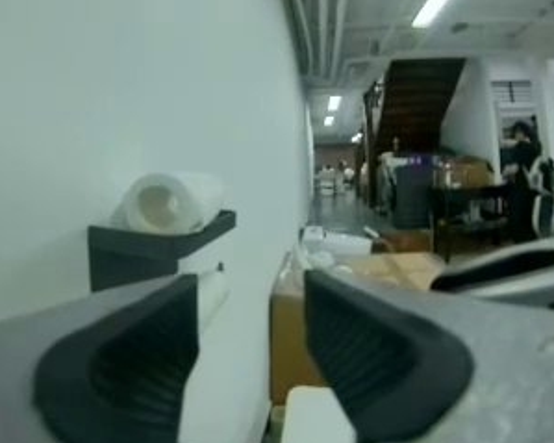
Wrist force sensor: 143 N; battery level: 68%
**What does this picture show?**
A gripper's two dark fingers are held near a white wall with a roll resting on a dark wall-mounted holder, with a large cluttered indoor space behind.

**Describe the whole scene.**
A gripper with black ridged fingers is in front of a white wall, where a pale roll sits on a dark holder. To the right there are cardboard boxes and other clutter, with a dark staircase farther back. The long room has lights and pipes on its ceiling, and a person in dark clothes is at the right.

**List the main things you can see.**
Gripper fingers, white wall, roll on a dark holder, cardboard boxes, staircase, ceiling lights, people

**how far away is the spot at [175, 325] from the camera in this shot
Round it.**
approx. 0.1m

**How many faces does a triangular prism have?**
A triangular prism has five faces.

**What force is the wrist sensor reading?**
The wrist force sensor reads 143 N.

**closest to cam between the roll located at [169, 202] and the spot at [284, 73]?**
the roll located at [169, 202]

